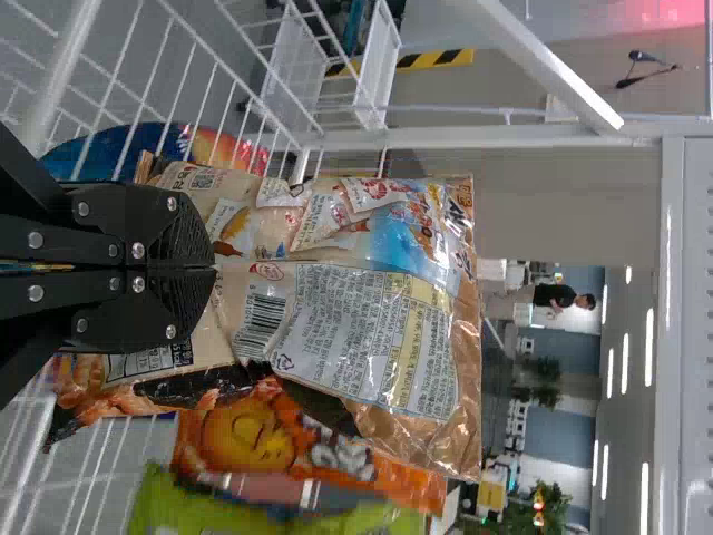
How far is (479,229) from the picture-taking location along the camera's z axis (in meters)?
2.048

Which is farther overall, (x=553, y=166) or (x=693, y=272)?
(x=553, y=166)

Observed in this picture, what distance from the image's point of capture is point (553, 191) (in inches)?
62.84

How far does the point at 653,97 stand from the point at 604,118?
4.898ft

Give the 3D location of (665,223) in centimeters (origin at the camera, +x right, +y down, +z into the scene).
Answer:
(23.3, -3.2, 33.3)

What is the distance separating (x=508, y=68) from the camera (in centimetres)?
183.9

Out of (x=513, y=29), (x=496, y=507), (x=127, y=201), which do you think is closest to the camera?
(x=127, y=201)

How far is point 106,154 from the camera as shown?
39.5 centimetres

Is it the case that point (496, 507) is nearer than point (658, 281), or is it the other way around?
point (658, 281)

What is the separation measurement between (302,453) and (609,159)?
159.2 cm

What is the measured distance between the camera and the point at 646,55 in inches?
61.25

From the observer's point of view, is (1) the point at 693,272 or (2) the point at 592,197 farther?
(2) the point at 592,197

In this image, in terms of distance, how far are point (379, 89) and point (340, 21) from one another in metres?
0.936

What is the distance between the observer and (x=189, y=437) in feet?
1.116

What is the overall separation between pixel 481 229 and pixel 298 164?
1.677 m

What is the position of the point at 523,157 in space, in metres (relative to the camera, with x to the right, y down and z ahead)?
(0.611, -0.407, 1.657)

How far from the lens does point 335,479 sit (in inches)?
13.31

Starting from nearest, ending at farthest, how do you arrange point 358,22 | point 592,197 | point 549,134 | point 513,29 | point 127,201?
point 127,201 < point 513,29 < point 549,134 < point 592,197 < point 358,22

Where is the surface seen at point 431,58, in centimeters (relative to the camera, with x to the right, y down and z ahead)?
(32.7, -96.5, 203.7)

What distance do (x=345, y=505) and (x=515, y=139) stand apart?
34.2 centimetres

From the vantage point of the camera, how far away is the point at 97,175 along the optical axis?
1.279 feet

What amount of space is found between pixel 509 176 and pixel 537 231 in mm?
378

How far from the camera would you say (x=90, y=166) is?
1.305ft
